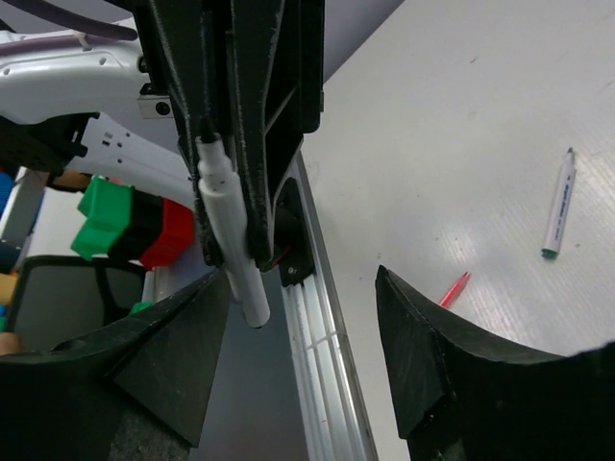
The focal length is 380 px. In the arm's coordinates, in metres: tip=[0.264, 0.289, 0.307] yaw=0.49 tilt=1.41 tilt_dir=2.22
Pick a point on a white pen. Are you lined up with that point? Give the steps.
White pen: at (553, 235)
Spot straight below the gripper: (539, 356)
Error right in the image: about 0.040 m
Error up in the image: about 0.103 m
Image right, in the arm's axes = (cos(yaw), sin(yaw)) = (cos(0.49), sin(0.49)) = (0.882, 0.471)
Image up, in the arm's axes = (-sin(yaw), cos(yaw)) = (-0.471, 0.882)
Move = error right * image right + error up * image up = 0.040 * (0.882, 0.471) + 0.103 * (-0.471, 0.882) = (-0.013, 0.110) m
Goal = tip + move = (0.264, 0.289) + (-0.013, 0.110) = (0.251, 0.399) m
Length of the move = sqrt((-0.013)^2 + 0.110^2) = 0.111 m
Lined up (within 0.02 m)? 0.111 >= 0.02, so no
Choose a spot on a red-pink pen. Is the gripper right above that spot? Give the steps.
Red-pink pen: at (457, 287)
Spot straight below the gripper: (539, 356)
Error right in the image: about -0.063 m
Error up in the image: about 0.078 m
Image right, in the arm's axes = (cos(yaw), sin(yaw)) = (cos(0.49), sin(0.49)) = (0.882, 0.471)
Image up, in the arm's axes = (-sin(yaw), cos(yaw)) = (-0.471, 0.882)
Move = error right * image right + error up * image up = -0.063 * (0.882, 0.471) + 0.078 * (-0.471, 0.882) = (-0.092, 0.039) m
Goal = tip + move = (0.264, 0.289) + (-0.092, 0.039) = (0.172, 0.328) m
Length of the move = sqrt((-0.092)^2 + 0.039^2) = 0.100 m
Lined up (within 0.02 m)? 0.100 >= 0.02, so no
